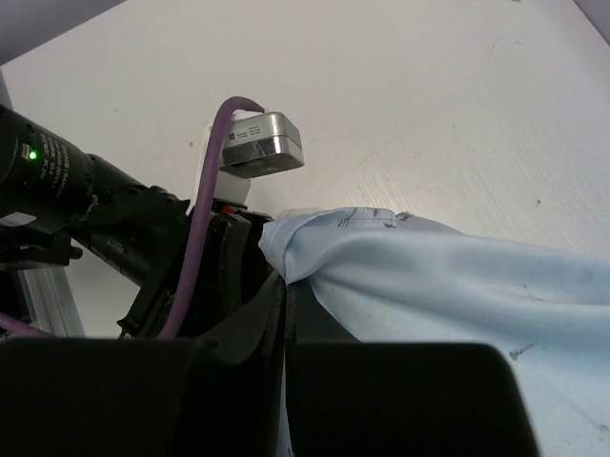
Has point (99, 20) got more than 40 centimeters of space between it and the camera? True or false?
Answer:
true
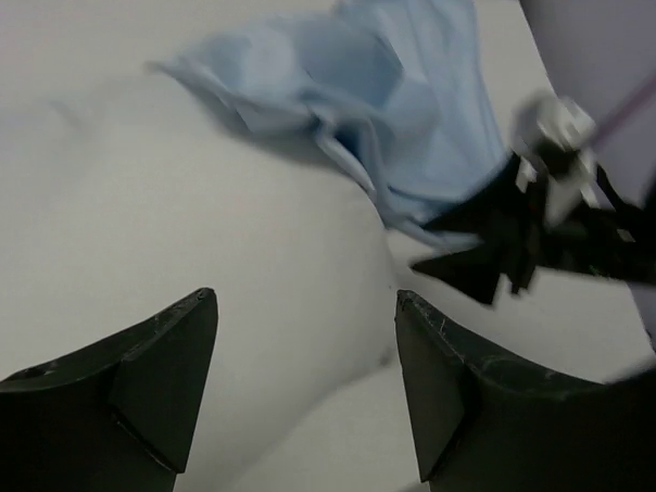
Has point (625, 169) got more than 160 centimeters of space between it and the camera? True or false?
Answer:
false
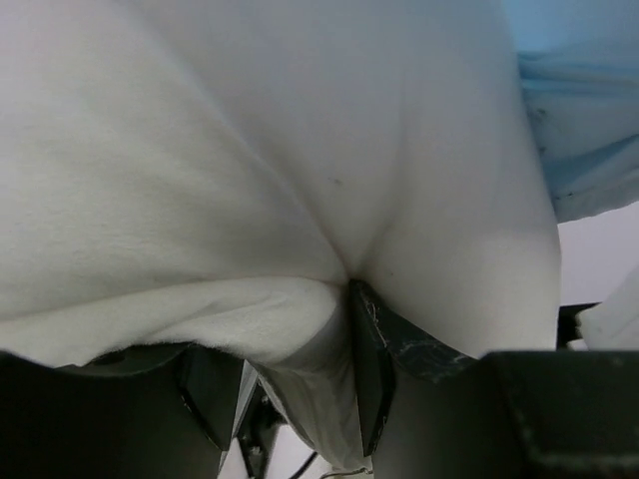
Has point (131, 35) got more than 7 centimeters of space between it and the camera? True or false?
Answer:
true
